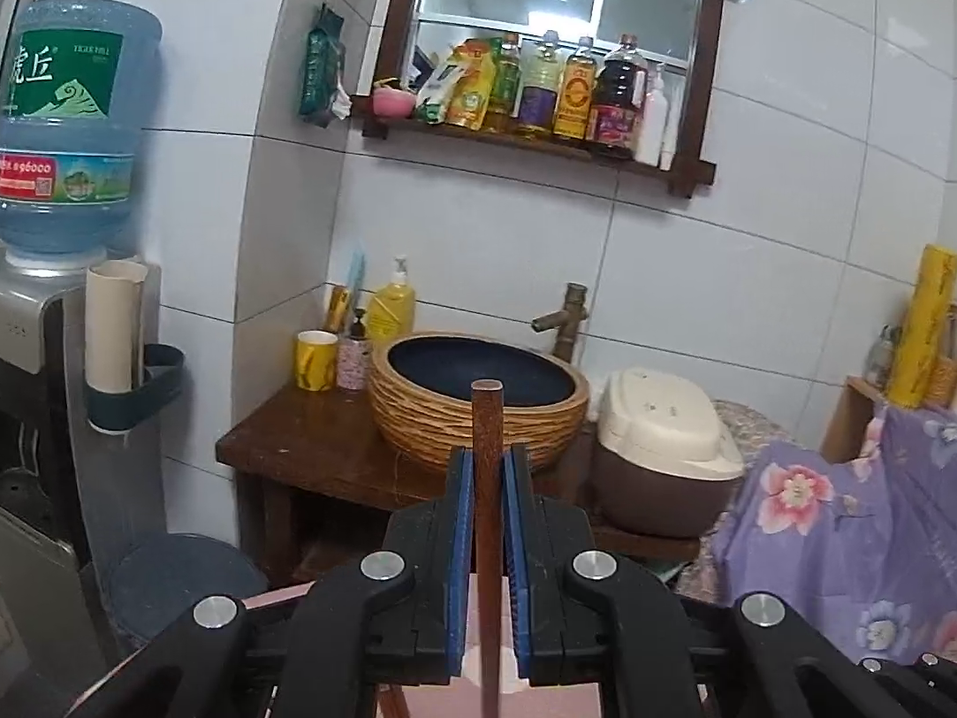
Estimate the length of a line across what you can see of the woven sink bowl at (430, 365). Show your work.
Real size ≈ 35.4 cm
Edge pixels: (370, 401), (588, 401)
Size in the image = 588 − 370 = 218 px
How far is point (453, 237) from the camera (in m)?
1.163
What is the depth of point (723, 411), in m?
1.068
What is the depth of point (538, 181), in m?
1.123
